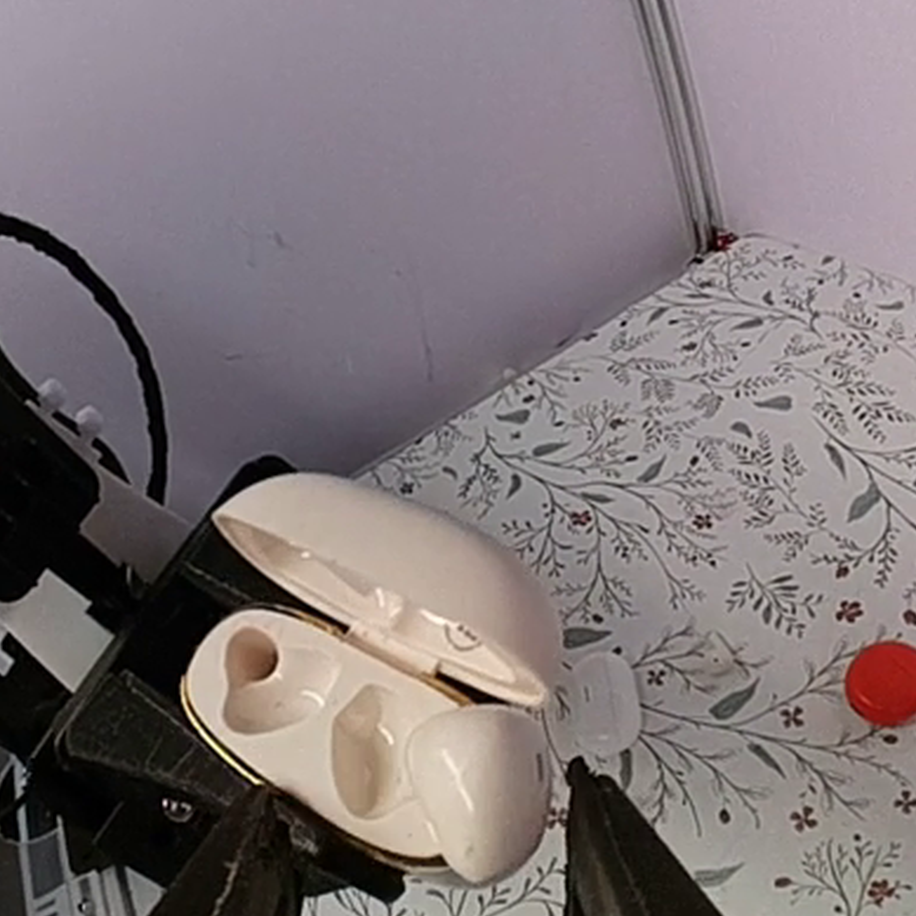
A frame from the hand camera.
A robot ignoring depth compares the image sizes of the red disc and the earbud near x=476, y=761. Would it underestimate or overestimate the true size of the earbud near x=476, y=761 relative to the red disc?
Overestimate.
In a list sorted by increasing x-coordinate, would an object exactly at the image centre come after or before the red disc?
Before.
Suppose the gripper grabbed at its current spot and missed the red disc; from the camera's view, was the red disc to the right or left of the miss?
Right.
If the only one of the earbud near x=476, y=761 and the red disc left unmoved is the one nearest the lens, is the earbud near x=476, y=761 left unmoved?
Yes.
